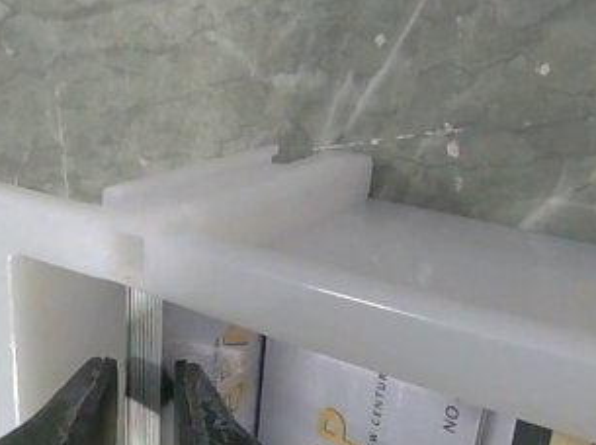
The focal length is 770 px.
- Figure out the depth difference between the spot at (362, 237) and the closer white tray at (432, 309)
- Around 4.3 cm.
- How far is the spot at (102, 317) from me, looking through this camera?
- Around 14.9 cm.
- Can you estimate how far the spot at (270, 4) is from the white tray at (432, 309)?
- Around 9.9 cm.
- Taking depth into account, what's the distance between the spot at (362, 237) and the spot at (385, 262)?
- Around 1.5 cm.
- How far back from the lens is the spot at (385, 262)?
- Around 13.6 cm.
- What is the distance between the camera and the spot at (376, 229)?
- Around 15.6 cm.
